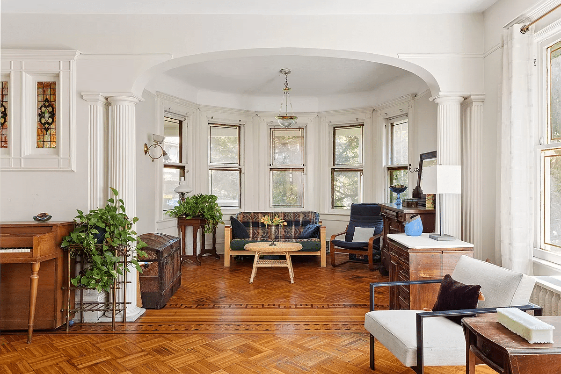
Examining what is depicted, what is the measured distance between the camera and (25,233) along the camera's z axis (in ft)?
11.2

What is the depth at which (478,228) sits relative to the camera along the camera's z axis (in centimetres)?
367

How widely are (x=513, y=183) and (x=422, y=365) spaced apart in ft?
5.73

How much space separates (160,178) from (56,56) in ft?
9.05

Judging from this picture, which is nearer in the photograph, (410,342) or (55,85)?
(410,342)

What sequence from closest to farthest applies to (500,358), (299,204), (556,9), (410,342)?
(500,358) → (410,342) → (556,9) → (299,204)

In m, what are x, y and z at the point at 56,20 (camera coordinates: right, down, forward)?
(-2.19, -1.63, 3.76)

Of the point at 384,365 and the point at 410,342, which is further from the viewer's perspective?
the point at 384,365

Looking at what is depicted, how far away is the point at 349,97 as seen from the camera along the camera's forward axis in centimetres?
744

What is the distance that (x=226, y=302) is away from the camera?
4.35 metres

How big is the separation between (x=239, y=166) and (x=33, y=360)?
5098 mm

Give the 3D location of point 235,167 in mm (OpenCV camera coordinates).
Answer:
(-882, -381, 7555)

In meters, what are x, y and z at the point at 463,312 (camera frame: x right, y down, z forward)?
(1.03, 0.71, 2.17)

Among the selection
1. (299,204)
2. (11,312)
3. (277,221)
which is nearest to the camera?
(11,312)

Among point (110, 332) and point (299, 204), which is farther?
point (299, 204)

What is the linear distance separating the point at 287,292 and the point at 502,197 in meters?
2.66

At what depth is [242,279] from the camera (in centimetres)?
542

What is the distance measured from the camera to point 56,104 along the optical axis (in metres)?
3.74

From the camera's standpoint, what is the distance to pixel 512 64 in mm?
3043

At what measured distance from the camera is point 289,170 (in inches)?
306

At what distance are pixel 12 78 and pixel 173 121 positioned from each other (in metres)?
3.18

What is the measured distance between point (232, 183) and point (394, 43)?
4.55 metres

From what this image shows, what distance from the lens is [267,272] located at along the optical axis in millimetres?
5871
